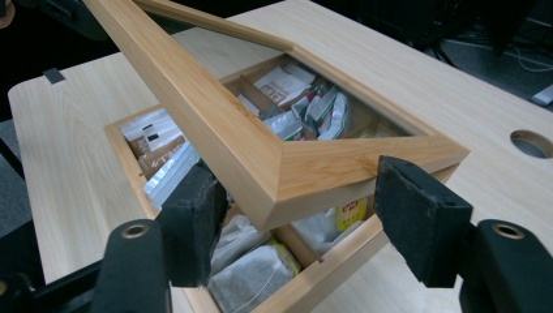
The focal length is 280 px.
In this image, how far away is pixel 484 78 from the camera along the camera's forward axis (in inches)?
59.80

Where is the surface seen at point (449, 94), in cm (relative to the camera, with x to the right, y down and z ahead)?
(25.8, -9.2, 41.9)

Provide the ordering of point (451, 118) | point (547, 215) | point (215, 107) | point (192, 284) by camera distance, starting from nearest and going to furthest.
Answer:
point (192, 284) < point (215, 107) < point (547, 215) < point (451, 118)

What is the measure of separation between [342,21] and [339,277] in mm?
531

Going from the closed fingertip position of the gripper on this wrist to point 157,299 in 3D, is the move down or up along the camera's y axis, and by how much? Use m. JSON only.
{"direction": "down", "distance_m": 0.018}

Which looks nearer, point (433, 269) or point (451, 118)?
point (433, 269)

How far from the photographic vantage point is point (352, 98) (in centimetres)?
28.7

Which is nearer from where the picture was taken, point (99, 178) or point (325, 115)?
point (325, 115)

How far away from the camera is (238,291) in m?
0.194

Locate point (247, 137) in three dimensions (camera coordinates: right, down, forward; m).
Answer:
(-0.009, -0.006, 0.087)

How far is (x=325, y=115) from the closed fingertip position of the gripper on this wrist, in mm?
166

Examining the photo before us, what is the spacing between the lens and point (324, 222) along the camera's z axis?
0.704ft

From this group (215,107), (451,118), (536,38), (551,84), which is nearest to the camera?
(215,107)

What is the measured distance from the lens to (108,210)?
294mm

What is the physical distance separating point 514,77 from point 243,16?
1649 millimetres

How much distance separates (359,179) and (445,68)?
0.472m

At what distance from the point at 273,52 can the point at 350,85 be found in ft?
0.339

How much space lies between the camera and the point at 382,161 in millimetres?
96

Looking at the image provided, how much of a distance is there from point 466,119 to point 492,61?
1666 millimetres

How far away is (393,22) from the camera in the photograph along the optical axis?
1646 millimetres

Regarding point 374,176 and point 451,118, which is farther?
point 451,118

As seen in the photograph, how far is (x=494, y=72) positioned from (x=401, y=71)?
1530 mm

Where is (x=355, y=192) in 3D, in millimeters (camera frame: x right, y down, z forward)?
(29, 13, 103)

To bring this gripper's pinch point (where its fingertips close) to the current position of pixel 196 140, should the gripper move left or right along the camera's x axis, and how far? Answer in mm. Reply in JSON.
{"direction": "left", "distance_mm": 34}

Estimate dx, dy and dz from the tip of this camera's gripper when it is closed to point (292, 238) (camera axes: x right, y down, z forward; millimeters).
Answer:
(3, 53, 93)

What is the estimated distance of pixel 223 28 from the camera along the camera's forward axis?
292 mm

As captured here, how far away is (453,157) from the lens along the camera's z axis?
0.696 ft
